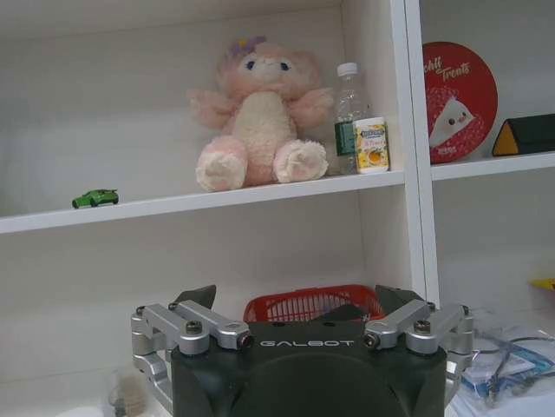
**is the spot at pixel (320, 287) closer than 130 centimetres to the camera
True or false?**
true

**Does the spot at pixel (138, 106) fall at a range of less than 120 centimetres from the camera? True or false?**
true

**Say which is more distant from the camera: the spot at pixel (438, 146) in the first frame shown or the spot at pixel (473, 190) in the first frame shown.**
spot at pixel (473, 190) in the first frame shown

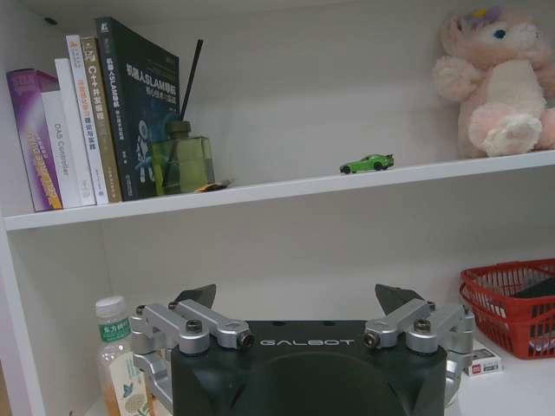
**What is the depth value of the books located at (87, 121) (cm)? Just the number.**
48.4

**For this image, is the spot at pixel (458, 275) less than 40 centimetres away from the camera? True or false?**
false

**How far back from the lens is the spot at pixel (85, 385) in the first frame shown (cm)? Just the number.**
66.3

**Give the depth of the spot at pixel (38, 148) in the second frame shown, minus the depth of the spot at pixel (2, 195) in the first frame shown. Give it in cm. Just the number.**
-17.6

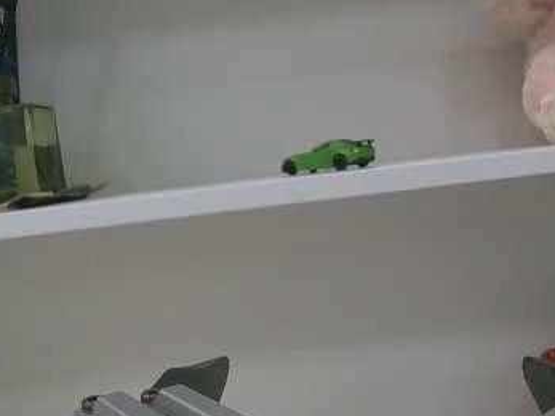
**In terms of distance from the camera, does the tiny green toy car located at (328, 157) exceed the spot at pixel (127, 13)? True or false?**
false

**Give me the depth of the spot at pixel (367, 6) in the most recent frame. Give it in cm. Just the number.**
66.8

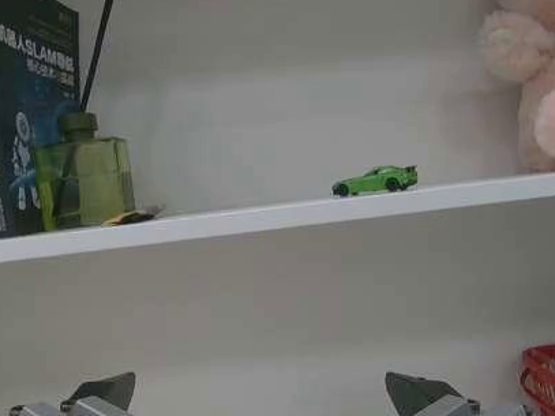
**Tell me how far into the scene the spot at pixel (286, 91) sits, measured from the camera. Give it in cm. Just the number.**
69.1

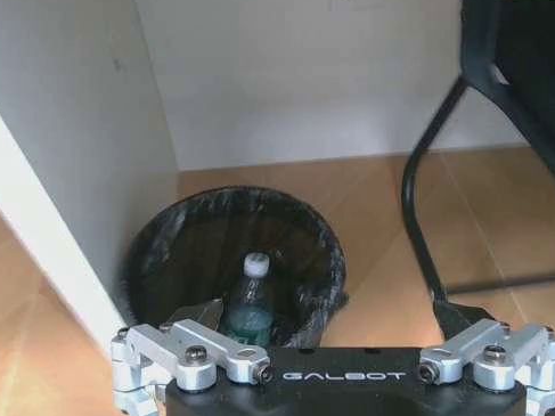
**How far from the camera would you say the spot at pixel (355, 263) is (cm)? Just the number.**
87.4

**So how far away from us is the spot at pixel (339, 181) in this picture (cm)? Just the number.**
101.2

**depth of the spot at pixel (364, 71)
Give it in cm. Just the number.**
90.3

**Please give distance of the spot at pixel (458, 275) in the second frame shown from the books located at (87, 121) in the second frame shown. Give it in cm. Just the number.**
74.1

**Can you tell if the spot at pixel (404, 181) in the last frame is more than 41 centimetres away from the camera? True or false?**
true

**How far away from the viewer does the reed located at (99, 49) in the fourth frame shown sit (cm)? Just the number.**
56.7

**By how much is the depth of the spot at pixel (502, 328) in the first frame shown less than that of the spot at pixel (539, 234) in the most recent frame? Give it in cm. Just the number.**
26.8

